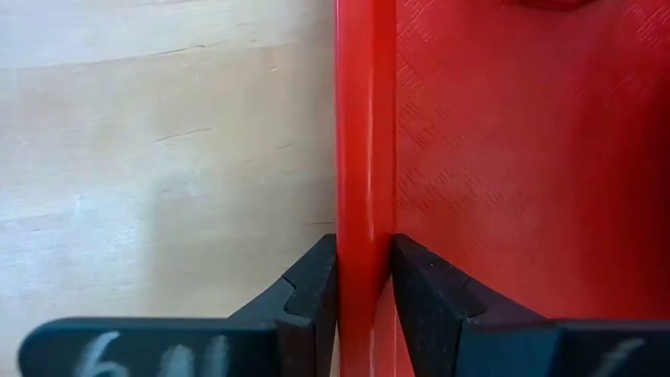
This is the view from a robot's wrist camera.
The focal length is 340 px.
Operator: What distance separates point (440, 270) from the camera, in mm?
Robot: 78 millimeters
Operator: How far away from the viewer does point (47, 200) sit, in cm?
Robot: 9.9 centimeters
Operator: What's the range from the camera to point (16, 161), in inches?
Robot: 3.8 inches
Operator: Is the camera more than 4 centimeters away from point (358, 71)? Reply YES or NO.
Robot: YES
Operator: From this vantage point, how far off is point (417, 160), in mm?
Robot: 107 millimeters
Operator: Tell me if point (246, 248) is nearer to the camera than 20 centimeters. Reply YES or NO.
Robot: YES
